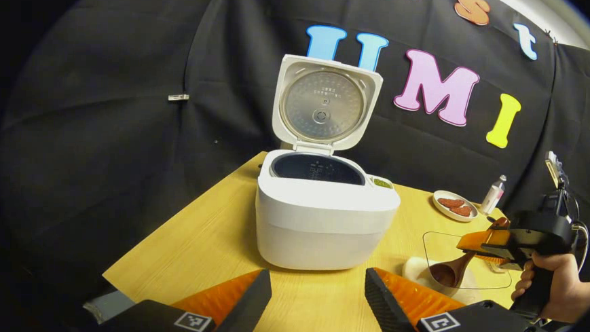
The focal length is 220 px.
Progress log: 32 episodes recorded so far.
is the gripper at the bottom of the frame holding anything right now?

No, it's empty

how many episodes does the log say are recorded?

32 episodes

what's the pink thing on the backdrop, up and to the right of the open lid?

A letter M

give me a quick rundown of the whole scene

A white appliance with its lid open sits on a light wooden table, in front of a black cloth backdrop with colorful letters on it. A dish of brownish-red items and a small bottle are on the right side of the table. A person's hand holds another gripper at the right edge, and the camera's own gripper jaws show at the bottom.

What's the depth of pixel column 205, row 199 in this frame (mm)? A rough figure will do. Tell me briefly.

Roughly 524mm.

